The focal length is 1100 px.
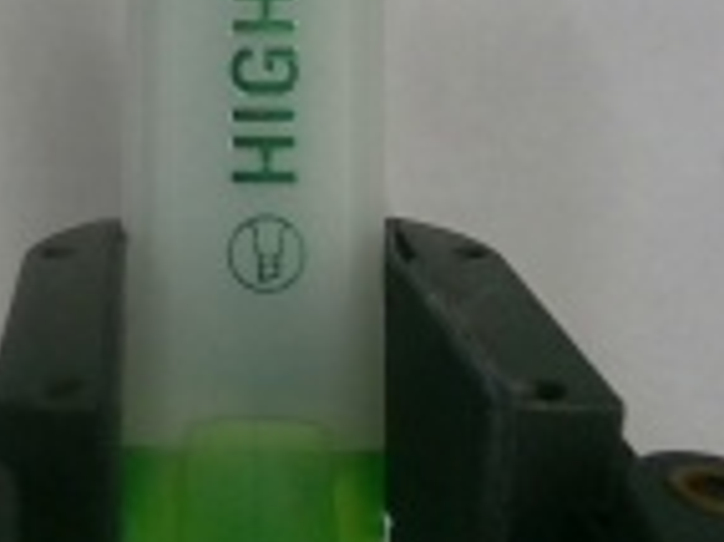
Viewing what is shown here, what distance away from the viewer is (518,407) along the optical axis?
0.239 feet

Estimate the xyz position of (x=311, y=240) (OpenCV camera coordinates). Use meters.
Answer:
(-0.004, -0.002, 0.085)

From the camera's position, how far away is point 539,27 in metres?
0.18

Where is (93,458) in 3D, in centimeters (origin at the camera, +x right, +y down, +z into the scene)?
(-1.7, 1.2, 7.0)

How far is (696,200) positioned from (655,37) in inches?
1.09

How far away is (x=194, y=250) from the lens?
8.4 centimetres

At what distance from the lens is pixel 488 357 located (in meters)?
0.08

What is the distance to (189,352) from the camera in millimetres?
83

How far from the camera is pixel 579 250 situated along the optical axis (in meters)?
0.17

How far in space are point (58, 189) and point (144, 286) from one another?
0.270ft

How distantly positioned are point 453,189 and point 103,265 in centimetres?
9.2

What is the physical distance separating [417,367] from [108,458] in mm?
25

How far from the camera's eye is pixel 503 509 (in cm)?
7.4

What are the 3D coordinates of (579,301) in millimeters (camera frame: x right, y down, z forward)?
(31, 4, 171)

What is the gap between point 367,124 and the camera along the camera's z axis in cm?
8.9

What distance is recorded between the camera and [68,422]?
6.9cm
